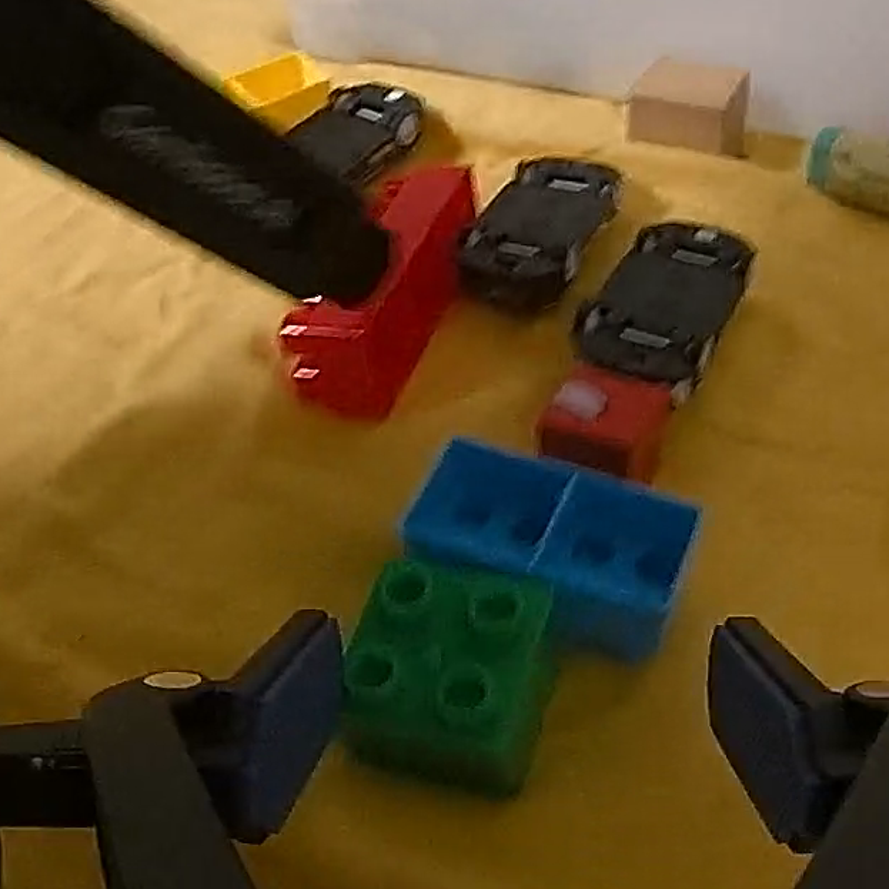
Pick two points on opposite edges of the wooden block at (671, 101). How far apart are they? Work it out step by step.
Actual span ≈ 3.5 cm
Edge pixels: (629, 95), (746, 114)
Span in the image = sqrt((746 - 629)^2 + (114 - 95)^2) = 119 px
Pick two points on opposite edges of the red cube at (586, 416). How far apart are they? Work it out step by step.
Actual span ≈ 2.4 cm
Edge pixels: (546, 405), (662, 437)
Span in the image = sqrt((662 - 546)^2 + (437 - 405)^2) = 120 px
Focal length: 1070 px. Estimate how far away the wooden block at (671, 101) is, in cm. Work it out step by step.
Distance = focal length * actual span / span in the image = 1070 * 3.5 / 119 = 31.5 cm
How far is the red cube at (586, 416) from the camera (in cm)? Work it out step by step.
Distance = focal length * actual span / span in the image = 1070 * 2.4 / 120 = 21.4 cm
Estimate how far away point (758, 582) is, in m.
0.200
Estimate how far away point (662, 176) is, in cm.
30.2
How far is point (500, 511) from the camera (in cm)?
19.4
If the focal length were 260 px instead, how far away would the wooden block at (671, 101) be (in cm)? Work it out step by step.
Distance = focal length * actual span / span in the image = 260 * 3.5 / 119 = 7.6 cm
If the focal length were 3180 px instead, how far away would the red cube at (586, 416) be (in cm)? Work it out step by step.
Distance = focal length * actual span / span in the image = 3180 * 2.4 / 120 = 63.6 cm
